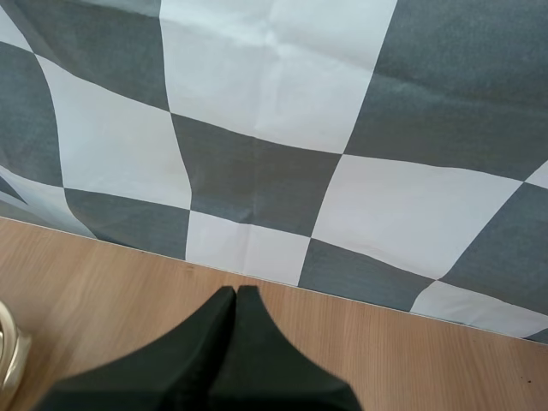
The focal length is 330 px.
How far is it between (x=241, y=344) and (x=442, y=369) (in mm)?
428

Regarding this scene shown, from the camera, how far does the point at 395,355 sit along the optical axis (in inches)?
16.11

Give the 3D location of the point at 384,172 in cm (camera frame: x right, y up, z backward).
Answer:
(9.8, 3.3, -29.7)

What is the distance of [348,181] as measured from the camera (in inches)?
12.50

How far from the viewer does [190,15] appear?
232 mm

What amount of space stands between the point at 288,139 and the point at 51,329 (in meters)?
0.35

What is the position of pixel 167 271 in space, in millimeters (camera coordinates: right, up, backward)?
(-144, -84, -439)

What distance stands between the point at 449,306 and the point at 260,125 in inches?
13.58

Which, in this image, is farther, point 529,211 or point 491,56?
point 529,211

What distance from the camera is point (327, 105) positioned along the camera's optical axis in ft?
0.82

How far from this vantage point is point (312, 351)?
400 mm

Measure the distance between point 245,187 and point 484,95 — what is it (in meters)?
0.23

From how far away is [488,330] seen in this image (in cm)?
44.3

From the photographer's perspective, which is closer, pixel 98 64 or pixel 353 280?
pixel 98 64

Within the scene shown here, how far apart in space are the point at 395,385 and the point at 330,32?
382 mm

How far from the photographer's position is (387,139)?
26.3 cm

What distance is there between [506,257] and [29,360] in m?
0.51

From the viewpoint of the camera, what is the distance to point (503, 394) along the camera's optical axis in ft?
1.30

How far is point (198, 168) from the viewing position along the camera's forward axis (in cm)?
35.6

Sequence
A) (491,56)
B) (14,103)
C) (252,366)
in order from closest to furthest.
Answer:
1. (252,366)
2. (491,56)
3. (14,103)

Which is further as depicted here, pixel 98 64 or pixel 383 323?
pixel 383 323

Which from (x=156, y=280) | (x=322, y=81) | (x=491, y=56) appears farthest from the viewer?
(x=156, y=280)

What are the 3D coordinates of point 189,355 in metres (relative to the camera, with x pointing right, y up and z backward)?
(-0.017, -0.029, -0.065)
